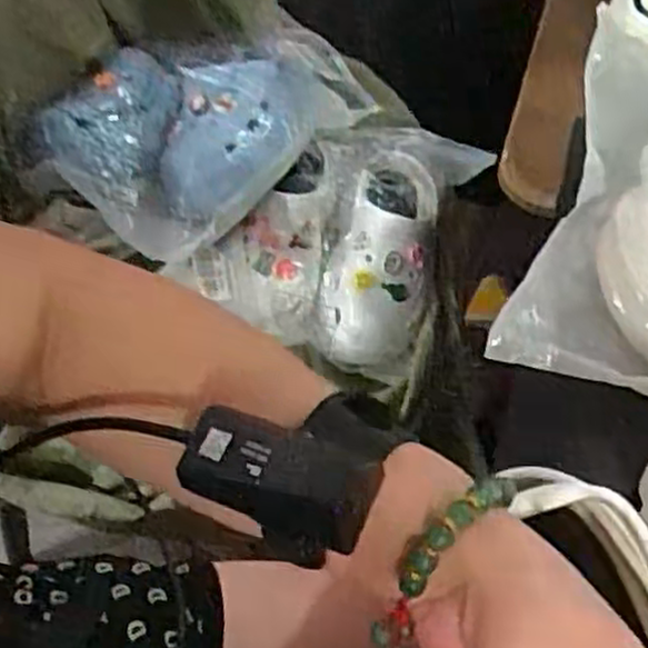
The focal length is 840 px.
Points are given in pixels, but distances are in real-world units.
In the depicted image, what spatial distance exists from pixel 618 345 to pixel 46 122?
22.43 inches

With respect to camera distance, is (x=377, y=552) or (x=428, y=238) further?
(x=428, y=238)

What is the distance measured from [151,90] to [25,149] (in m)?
0.136

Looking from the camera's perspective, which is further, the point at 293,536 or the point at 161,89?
the point at 161,89

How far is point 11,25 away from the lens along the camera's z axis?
0.803 metres

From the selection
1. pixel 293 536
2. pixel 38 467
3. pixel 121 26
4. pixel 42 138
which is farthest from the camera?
pixel 121 26

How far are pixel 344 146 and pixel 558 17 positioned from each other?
0.250 metres

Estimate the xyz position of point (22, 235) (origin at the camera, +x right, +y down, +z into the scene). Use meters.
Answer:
(-0.128, -0.038, 0.363)

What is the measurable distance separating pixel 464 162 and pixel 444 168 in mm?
23

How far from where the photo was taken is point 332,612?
0.573 metres

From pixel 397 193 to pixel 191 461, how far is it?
2.155ft

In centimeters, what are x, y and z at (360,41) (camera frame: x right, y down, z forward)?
(6.0, -45.5, 138.0)

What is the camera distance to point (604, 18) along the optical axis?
59.8 centimetres

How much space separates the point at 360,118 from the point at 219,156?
7.00 inches

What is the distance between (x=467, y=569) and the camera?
0.952ft

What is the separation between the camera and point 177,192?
0.808 meters

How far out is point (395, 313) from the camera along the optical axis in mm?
868

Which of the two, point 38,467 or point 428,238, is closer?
point 38,467

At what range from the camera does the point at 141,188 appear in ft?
2.664

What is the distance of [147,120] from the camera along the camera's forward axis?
2.757 feet

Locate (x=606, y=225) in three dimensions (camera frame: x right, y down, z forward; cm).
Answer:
(16.7, -5.8, 49.6)

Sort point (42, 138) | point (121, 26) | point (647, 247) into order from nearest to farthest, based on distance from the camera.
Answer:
1. point (647, 247)
2. point (42, 138)
3. point (121, 26)

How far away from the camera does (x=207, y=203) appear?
31.65 inches
